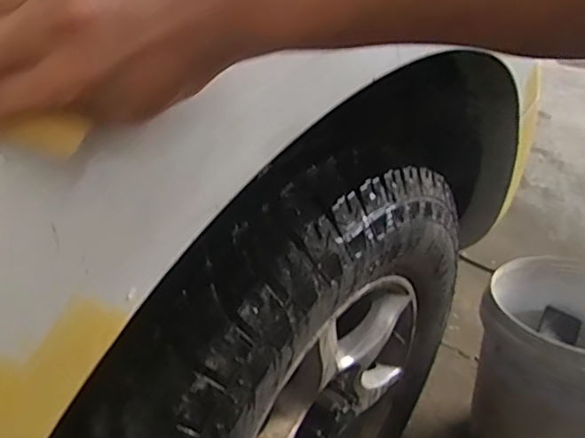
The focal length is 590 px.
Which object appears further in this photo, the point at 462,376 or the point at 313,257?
the point at 462,376

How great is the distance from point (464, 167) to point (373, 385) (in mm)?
368

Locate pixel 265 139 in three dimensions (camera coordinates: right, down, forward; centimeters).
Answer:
(-1.7, -5.1, 38.3)

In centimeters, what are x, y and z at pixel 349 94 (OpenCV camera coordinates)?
(4.2, -9.2, 43.9)

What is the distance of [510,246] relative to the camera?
6.388ft

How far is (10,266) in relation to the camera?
304 millimetres

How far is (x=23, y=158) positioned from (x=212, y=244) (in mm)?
263

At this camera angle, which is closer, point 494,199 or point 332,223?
point 332,223

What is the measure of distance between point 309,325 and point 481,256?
4.810 ft

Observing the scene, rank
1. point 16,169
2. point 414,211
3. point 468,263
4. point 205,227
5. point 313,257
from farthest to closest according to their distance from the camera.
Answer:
1. point 468,263
2. point 414,211
3. point 313,257
4. point 205,227
5. point 16,169

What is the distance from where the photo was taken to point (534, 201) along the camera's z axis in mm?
2268

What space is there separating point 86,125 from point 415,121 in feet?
2.19

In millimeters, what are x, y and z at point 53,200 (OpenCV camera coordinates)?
(-123, -9, 302)

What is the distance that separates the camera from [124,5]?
264 mm

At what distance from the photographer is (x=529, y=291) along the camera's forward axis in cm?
118.5

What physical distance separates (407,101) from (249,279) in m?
0.46

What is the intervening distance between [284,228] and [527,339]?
572 millimetres

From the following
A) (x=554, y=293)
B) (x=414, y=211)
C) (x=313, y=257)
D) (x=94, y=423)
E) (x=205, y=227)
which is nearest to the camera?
(x=205, y=227)

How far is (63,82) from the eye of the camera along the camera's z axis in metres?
0.28

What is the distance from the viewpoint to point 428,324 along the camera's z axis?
0.95 m

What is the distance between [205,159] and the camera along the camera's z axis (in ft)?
1.15

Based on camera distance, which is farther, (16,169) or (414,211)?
(414,211)

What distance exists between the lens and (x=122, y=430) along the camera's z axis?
48.2 cm
